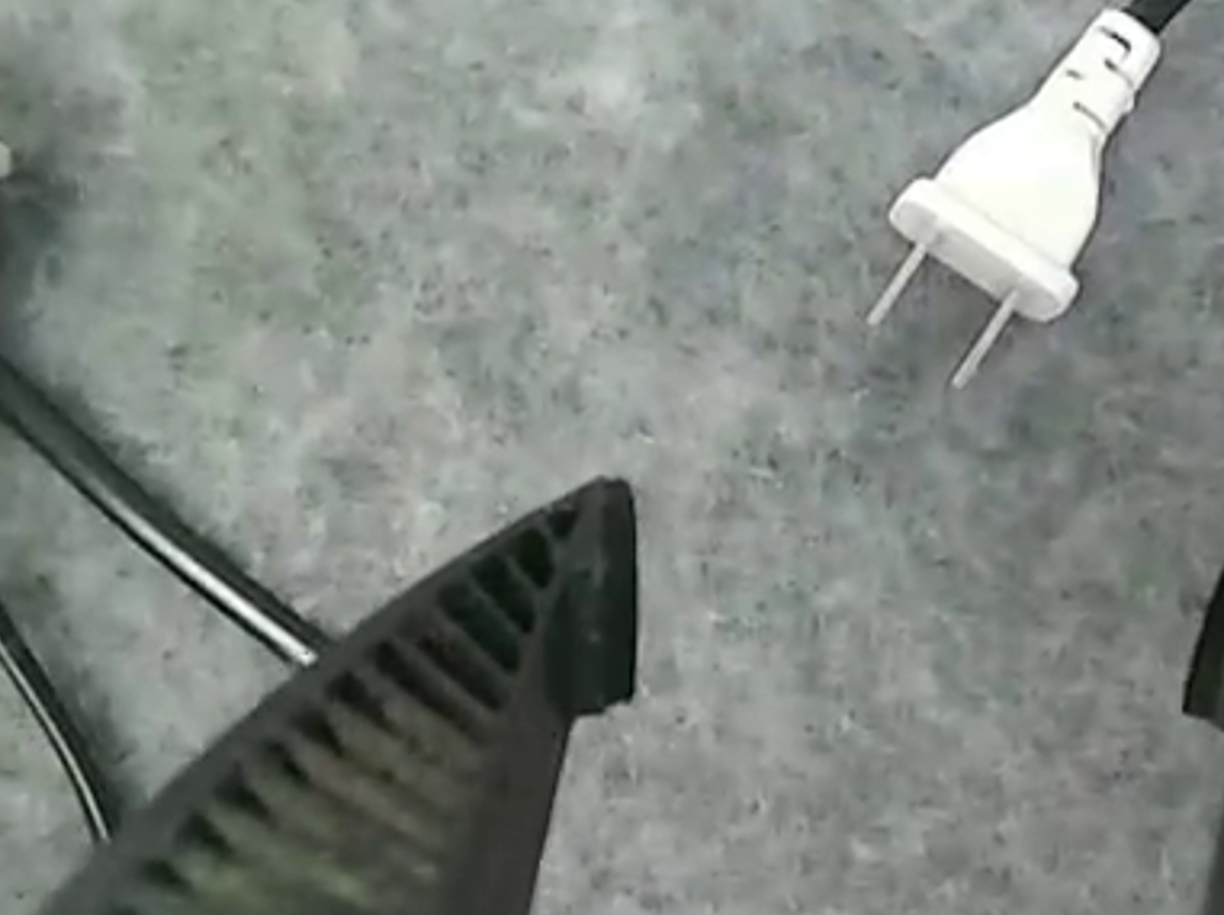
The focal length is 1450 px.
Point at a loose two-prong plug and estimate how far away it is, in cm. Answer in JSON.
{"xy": [1010, 207], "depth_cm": 17.5}
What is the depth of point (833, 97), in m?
0.188
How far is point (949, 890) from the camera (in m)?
0.177
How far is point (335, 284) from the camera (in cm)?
18.4
